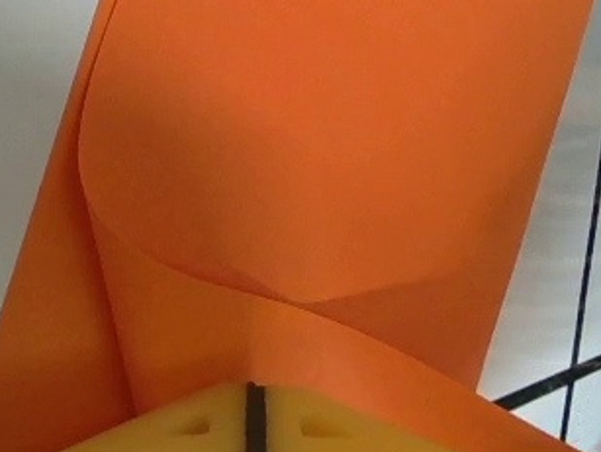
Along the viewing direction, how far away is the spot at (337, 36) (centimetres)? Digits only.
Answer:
10.0
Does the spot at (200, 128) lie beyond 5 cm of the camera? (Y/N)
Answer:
Y
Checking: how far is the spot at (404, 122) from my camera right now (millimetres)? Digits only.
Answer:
115
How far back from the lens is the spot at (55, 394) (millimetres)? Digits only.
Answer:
80
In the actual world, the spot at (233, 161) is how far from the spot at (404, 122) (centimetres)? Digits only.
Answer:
3.4
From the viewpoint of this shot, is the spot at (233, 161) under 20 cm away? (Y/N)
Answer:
Y
